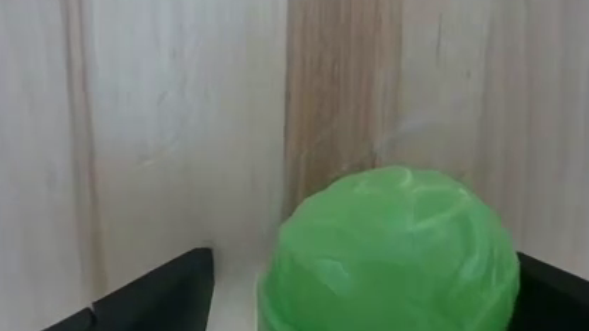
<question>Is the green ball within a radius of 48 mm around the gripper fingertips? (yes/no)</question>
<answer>yes</answer>
